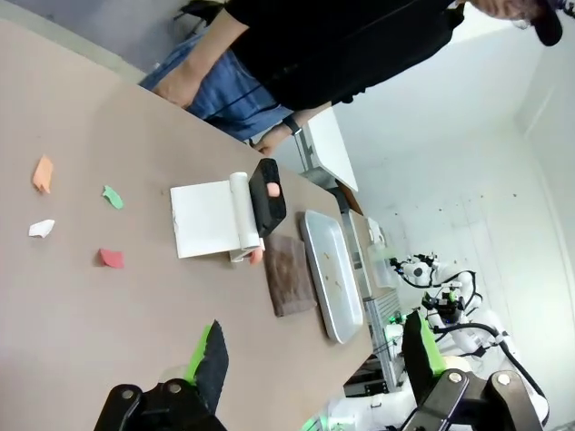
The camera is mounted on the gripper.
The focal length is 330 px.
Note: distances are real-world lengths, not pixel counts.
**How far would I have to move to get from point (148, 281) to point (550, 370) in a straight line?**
423.7 cm.

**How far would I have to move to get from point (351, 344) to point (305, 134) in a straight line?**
78.9 cm.

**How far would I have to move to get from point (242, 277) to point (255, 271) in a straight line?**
4.8 cm.

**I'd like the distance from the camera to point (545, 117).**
246.4 cm.

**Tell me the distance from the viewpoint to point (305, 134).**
126.0 cm.

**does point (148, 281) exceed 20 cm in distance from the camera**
Yes.

